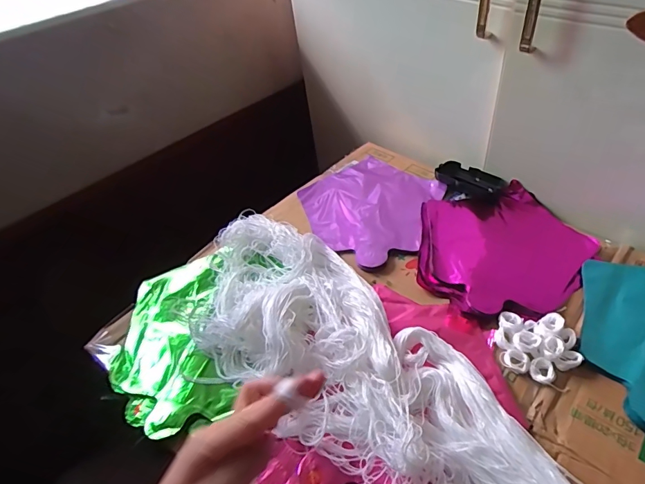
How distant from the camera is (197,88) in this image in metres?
1.000

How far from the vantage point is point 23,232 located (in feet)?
2.737

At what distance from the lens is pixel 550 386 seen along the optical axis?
1.431ft

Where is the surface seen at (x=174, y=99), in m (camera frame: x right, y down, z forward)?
(-0.324, -0.315, 0.960)

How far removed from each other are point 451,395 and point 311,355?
0.153 metres

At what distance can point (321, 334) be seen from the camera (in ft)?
1.552

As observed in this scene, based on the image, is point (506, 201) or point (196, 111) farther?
point (196, 111)

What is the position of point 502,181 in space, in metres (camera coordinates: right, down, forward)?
(0.300, -0.100, 0.670)

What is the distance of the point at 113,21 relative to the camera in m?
0.734

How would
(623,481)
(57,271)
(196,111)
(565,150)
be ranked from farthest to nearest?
(196,111), (57,271), (565,150), (623,481)

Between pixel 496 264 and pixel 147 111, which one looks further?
pixel 147 111

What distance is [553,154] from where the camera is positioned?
632 millimetres

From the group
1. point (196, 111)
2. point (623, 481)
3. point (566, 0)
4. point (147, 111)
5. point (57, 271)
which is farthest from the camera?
point (196, 111)

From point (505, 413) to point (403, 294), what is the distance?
0.197 meters

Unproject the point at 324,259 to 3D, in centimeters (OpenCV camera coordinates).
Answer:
(0.4, 2.4, 58.9)

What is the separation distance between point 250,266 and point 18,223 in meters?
0.524

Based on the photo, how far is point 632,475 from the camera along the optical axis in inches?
14.35

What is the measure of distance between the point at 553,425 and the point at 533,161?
0.409 metres

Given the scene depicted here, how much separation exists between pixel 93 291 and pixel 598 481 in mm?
919

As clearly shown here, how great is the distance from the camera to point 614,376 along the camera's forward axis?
1.413 ft

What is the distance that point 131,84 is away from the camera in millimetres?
845

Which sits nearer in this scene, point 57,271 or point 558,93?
point 558,93

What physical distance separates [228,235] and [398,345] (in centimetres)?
29.8
